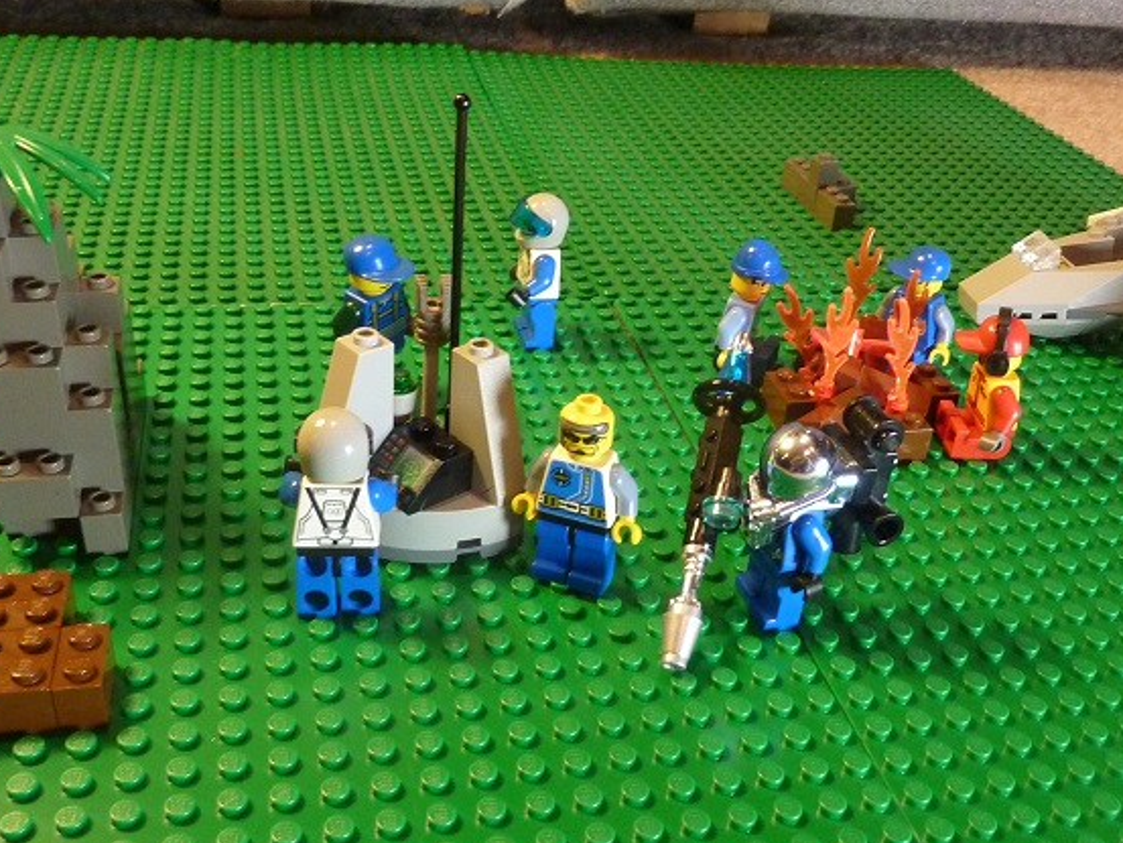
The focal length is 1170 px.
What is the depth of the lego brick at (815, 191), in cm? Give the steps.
Edges: (788, 158), (854, 221)
True size ≈ 3.4 cm
Size in the image = √((854 − 788)² + (221 − 158)²) = 91 px
Depth = focal length × true size ÷ size in the image = 1170 × 3.4 ÷ 91 = 43.7 cm
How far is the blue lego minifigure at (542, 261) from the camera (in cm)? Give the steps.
Edges: (541, 191), (534, 351)
True size ≈ 4.4 cm
Size in the image = √((541 − 534)² + (351 − 191)²) = 160 px
Depth = focal length × true size ÷ size in the image = 1170 × 4.4 ÷ 160 = 32.2 cm
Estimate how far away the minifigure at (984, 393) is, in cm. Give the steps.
Edges: (1005, 306), (969, 460)
True size ≈ 4.0 cm
Size in the image = √((1005 − 969)² + (460 − 306)²) = 158 px
Depth = focal length × true size ÷ size in the image = 1170 × 4.0 ÷ 158 = 29.6 cm
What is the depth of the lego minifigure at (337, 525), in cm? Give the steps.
Edges: (332, 407), (332, 618)
True size ≈ 3.9 cm
Size in the image = 618 − 407 = 211 px
Depth = focal length × true size ÷ size in the image = 1170 × 3.9 ÷ 211 = 21.6 cm
